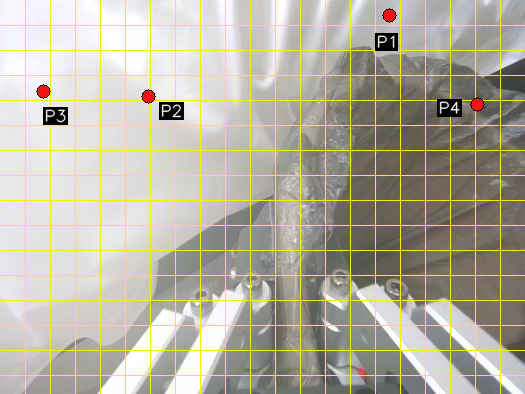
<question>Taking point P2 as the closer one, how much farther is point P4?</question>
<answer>34mm</answer>
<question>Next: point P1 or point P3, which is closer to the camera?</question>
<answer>point P3</answer>
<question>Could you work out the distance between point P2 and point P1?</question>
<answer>198mm</answer>
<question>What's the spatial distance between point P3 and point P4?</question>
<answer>258mm</answer>
